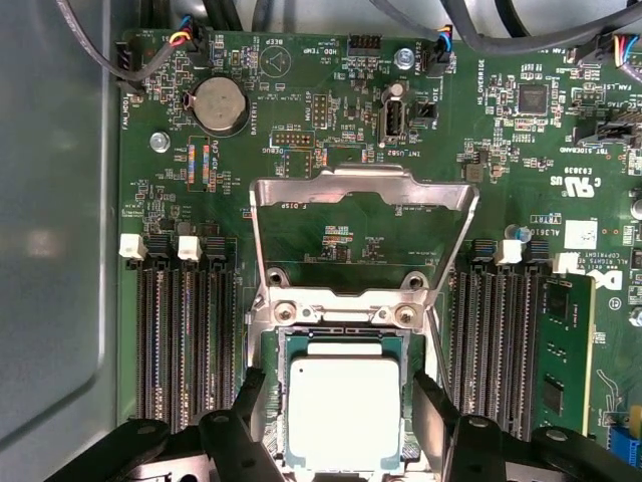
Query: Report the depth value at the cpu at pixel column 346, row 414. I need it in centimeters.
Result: I'd estimate 15.3cm.
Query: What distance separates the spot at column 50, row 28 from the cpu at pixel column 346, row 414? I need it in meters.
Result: They're about 0.163m apart.
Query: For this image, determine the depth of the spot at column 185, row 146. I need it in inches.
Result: Looks like 6.1in.
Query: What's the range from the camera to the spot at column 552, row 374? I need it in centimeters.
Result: 14.6cm from the camera.
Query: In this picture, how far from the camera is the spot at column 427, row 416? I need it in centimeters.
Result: About 12.5cm from the camera.
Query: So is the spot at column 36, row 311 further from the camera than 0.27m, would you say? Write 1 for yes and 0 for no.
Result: 0
